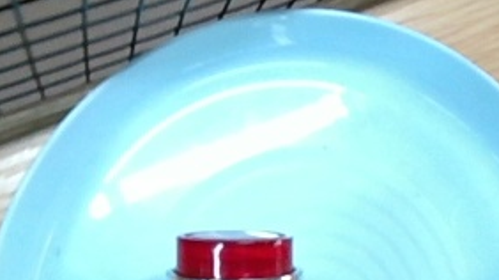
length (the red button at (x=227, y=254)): 0.021 m
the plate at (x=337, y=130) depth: 0.205 m
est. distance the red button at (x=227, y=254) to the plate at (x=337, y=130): 0.092 m
